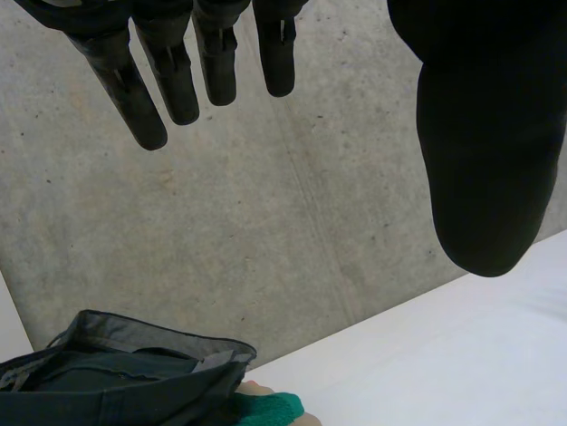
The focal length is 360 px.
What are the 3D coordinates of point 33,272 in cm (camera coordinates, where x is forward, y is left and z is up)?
(63.4, 44.8, -10.7)

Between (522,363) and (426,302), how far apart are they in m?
0.278

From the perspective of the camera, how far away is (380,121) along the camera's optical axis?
2.452 ft

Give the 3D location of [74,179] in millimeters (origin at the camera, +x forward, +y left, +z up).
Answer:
(646, 380, 62)

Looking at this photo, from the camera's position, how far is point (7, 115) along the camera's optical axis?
0.627 m

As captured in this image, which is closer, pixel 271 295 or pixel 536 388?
pixel 536 388

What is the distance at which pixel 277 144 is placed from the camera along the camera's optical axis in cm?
70.9

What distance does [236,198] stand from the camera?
0.695 meters

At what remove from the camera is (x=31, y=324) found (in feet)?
2.074

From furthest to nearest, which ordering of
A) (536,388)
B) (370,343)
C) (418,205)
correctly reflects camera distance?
(418,205) > (370,343) > (536,388)

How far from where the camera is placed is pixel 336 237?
730 millimetres

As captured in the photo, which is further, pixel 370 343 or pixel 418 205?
pixel 418 205

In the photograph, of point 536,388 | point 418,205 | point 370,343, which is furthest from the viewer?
point 418,205

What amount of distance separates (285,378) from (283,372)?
0.95 inches

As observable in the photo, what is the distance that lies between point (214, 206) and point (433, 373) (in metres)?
0.460

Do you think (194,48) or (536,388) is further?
(194,48)

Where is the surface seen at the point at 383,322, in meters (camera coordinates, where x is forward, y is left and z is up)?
(0.692, -0.196, -0.214)

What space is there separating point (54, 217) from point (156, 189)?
0.605 ft

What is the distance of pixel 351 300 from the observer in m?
0.735

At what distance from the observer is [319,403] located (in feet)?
1.648

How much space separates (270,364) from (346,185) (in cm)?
38.9

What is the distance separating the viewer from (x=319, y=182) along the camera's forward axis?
2.375 ft

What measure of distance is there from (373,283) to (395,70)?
454 millimetres
